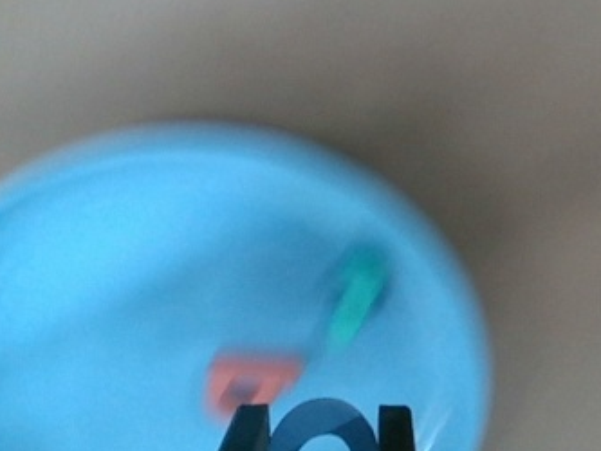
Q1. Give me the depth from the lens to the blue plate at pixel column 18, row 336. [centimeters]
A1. About 24.9 centimeters from the camera.

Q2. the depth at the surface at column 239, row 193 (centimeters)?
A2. That's 23.4 centimeters.

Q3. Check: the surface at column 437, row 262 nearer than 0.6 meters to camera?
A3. yes

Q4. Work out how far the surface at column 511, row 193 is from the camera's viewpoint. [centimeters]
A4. The camera is 24.8 centimeters from the surface at column 511, row 193.

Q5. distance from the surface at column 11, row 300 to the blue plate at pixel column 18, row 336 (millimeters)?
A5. I get 14 millimeters.

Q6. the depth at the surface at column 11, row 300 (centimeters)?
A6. Estimated at 24.3 centimeters.

